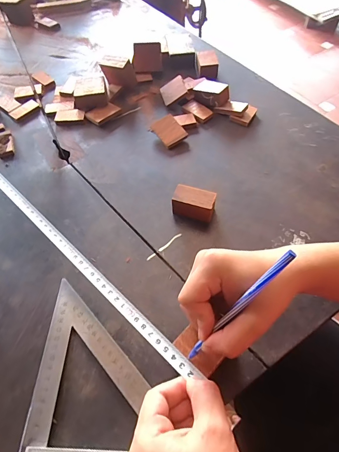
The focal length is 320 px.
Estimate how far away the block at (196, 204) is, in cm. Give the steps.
Edges: (172, 198), (214, 208)
True span ~ 6.1 cm
Apparent span = sqrt((214 - 172)**2 + (208 - 198)**2) = 43 px
Distance = focal length * true span / apparent span = 320 * 6.1 / 43 = 45.4 cm
